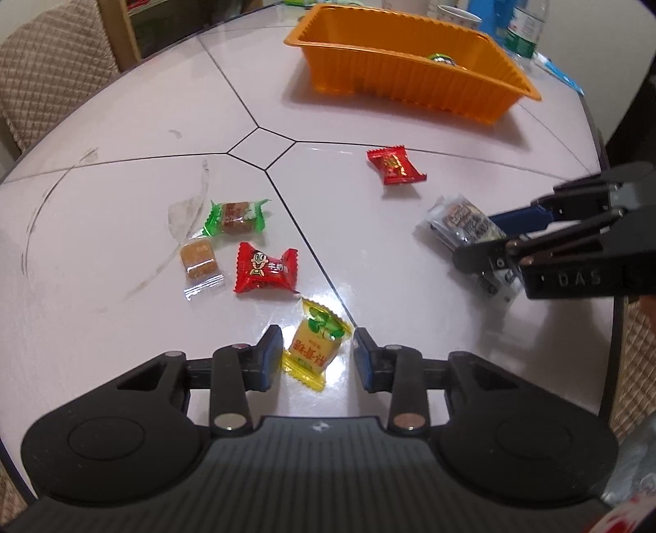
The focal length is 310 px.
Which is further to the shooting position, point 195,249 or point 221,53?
point 221,53

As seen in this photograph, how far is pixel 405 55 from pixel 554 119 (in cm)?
30.3

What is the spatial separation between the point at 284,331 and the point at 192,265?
71 mm

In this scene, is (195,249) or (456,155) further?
(456,155)

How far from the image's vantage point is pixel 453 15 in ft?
1.230

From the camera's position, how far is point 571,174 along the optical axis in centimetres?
26.9

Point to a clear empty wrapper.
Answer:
(187, 213)

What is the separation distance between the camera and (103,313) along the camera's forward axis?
0.582 ft

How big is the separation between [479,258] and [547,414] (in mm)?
131

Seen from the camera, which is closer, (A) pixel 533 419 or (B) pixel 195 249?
(A) pixel 533 419

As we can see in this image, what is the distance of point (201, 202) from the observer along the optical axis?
226 millimetres

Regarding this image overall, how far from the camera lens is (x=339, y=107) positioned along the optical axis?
29.3 centimetres

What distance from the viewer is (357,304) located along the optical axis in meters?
0.188

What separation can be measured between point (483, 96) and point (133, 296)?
372 mm

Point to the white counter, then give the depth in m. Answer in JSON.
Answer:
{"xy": [123, 320], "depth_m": 0.176}

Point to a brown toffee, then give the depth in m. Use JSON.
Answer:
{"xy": [199, 260], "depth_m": 0.184}

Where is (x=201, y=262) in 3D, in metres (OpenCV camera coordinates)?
(-0.074, 0.002, 0.183)

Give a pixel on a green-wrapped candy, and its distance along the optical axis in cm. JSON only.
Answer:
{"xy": [237, 216], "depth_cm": 19.8}

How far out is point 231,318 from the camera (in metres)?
0.181

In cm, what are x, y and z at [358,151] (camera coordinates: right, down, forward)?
(3.4, -9.5, 25.8)

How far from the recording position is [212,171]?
242 mm
